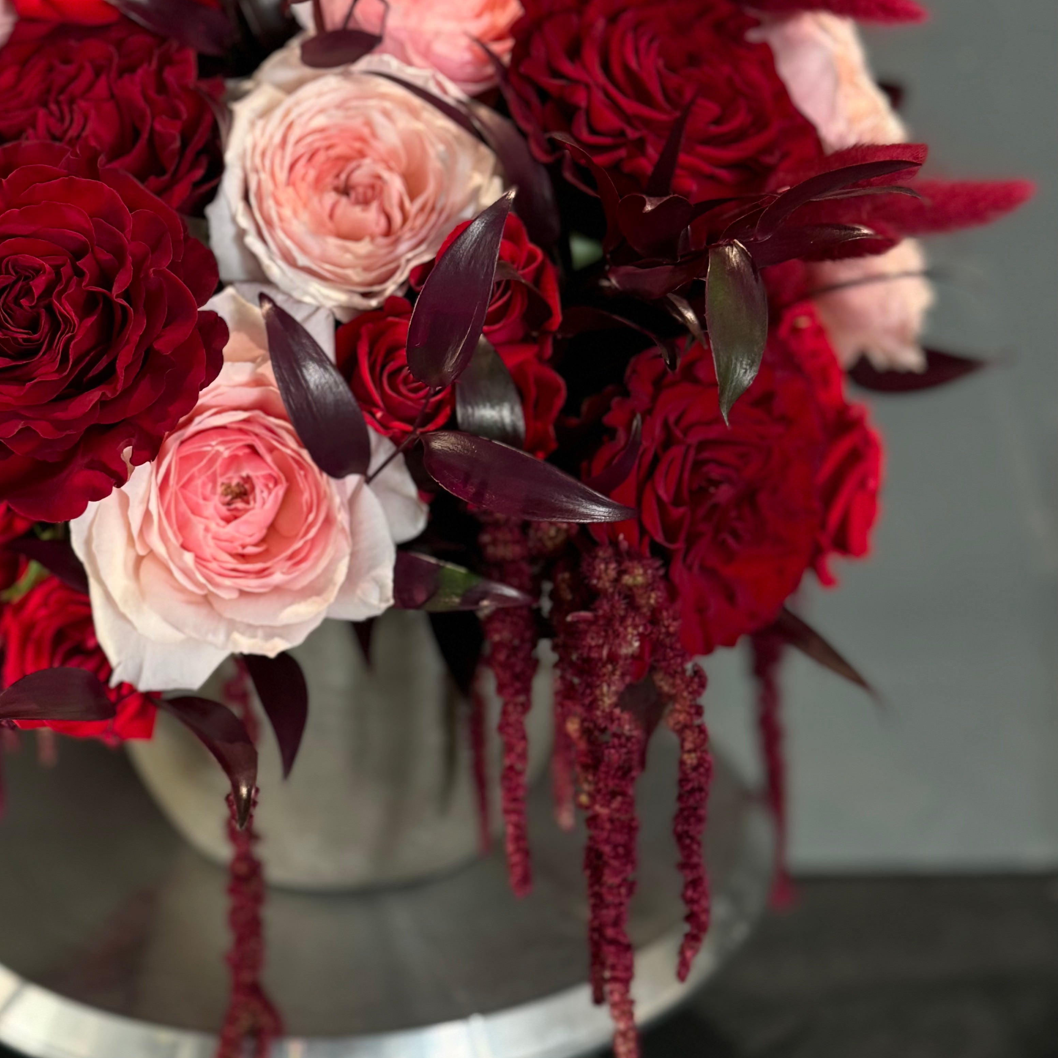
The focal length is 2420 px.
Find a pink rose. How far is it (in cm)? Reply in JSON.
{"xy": [236, 531], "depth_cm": 65.7}
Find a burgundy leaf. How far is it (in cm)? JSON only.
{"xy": [512, 482], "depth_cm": 64.2}
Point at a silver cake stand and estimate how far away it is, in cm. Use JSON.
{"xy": [356, 989], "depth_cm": 78.1}
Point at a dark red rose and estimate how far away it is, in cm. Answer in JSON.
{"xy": [35, 328], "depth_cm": 63.3}
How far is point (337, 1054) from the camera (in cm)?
75.4
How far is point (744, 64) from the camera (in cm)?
70.7
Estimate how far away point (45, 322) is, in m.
0.630
